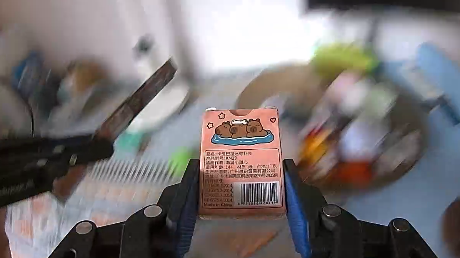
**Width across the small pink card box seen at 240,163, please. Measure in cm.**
roughly 3.8cm

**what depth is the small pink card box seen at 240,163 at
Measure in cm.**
About 10.6cm from the camera.

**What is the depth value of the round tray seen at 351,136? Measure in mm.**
About 259mm from the camera.

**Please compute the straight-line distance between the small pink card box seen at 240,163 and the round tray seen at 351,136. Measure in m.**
About 0.205m apart.

